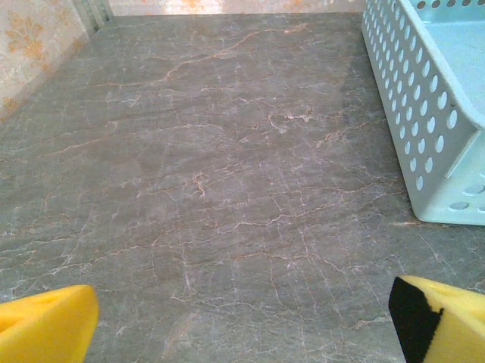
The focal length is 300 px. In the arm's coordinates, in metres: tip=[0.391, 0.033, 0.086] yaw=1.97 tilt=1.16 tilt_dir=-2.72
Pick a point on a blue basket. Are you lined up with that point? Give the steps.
Blue basket: pixel (425, 45)
Where the gripper would land if lowered straight down: (252, 346)
Offset right in the picture ≈ 0.099 m
Offset up in the picture ≈ 0.124 m
Picture right, in the arm's axes = (cos(yaw), sin(yaw)) = (cos(1.97), sin(1.97)) = (-0.389, 0.921)
Picture up, in the arm's axes = (-sin(yaw), cos(yaw)) = (-0.921, -0.389)
Move = offset right * picture right + offset up * picture up = 0.099 * (-0.389, 0.921) + 0.124 * (-0.921, -0.389) = (-0.153, 0.043) m
Target = tip + move = (0.391, 0.033) + (-0.153, 0.043) = (0.238, 0.076) m
Distance to move = sqrt((-0.153)^2 + 0.043^2) = 0.159 m
Lined up (within 0.02 m)? 0.159 >= 0.02, so no
